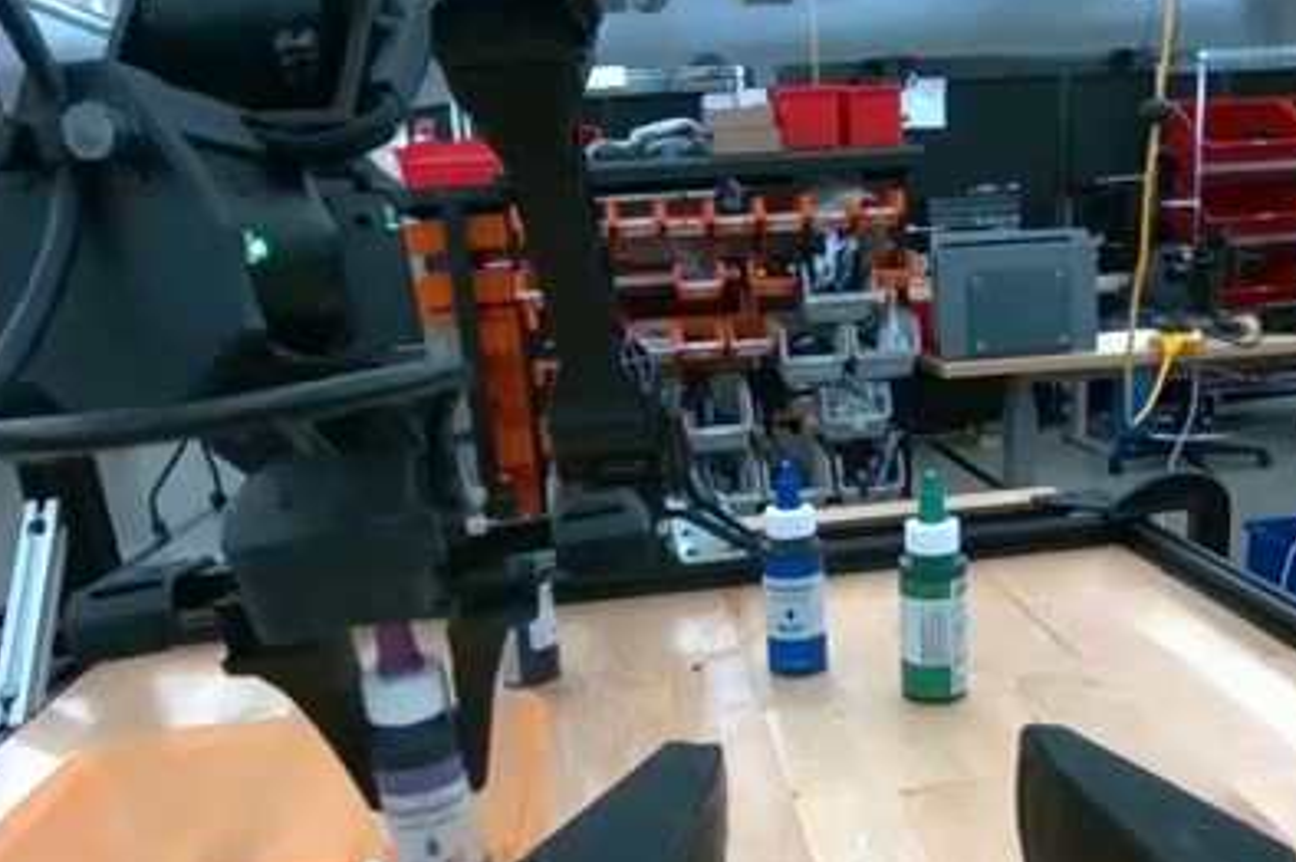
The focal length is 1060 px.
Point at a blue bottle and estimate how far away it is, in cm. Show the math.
Location: (791, 560)
Edges: (788, 462), (798, 675)
Span in the image = √((798 - 788)² + (675 - 462)²) = 213 px
Actual span ≈ 11.8 cm
Distance = focal length · actual span / span in the image = 1060 · 11.8 / 213 = 58.7 cm
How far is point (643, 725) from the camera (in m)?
0.547
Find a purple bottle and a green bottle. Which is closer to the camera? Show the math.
Purple bottle: at (419, 771), depth ≈ 33.4 cm
Green bottle: at (932, 564), depth ≈ 52.6 cm
Comparison: 33.4 < 52.6
Answer: purple bottle
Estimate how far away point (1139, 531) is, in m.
0.765
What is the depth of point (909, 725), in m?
0.528
